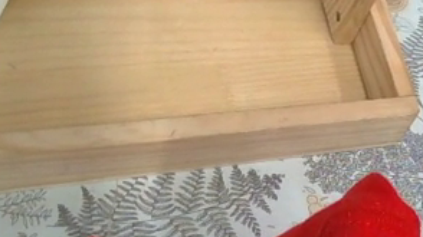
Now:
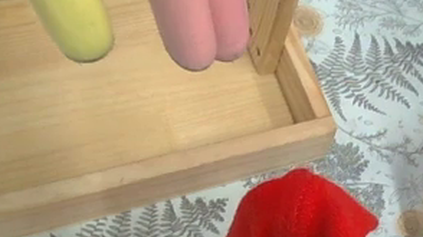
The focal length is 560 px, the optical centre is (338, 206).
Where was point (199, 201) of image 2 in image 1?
[252, 174]
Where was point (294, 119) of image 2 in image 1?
[368, 96]
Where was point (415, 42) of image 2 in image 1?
out of view
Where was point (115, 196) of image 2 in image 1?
[161, 152]
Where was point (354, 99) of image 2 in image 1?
out of view
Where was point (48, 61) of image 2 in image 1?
out of view
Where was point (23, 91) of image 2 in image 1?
[74, 24]
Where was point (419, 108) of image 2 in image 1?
out of view
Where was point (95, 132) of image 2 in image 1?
[147, 80]
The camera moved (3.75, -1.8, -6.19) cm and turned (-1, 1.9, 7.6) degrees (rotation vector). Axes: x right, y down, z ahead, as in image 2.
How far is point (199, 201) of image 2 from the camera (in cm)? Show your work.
In image 1: (252, 174)
Lens distortion: small
Corrected for the turn = (252, 174) rotated by (1, -1.9, -7.6) degrees = (229, 177)
Disparity in x = 229 − 199 = 30 px
Pixels from centre = 229 − 338 = -109 px
Depth = (focal length × move right − pixels from centre × move ahead) ÷ disparity = (560 × 3.75 − (-109) × (-6.19)) ÷ 30 = (2100 − 674.71) ÷ 30 = 1425.29 ÷ 30 = 47.5 cm
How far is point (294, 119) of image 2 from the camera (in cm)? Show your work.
In image 1: (368, 96)
Lens distortion: small
Corrected for the turn = (368, 96) rotated by (1, -1.9, -7.6) degrees = (334, 84)
Disparity in x = 334 − 294 = 40 px
Pixels from centre = 334 − 338 = -4 px
Depth = (focal length × move right − pixels from centre × move ahead) ÷ disparity = (560 × 3.75 − (-4) × (-6.19)) ÷ 40 = (2100 − 24.76) ÷ 40 = 2075.24 ÷ 40 = 51.9 cm
